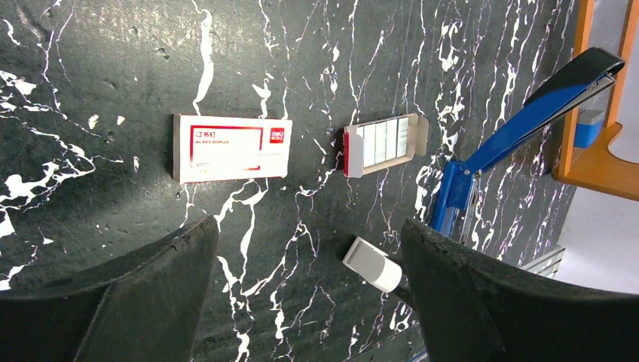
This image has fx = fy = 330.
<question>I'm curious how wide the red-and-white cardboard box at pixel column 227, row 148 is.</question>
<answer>3.6 cm</answer>
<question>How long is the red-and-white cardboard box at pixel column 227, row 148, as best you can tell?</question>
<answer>6.9 cm</answer>
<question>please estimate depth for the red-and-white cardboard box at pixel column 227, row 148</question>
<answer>18.7 cm</answer>
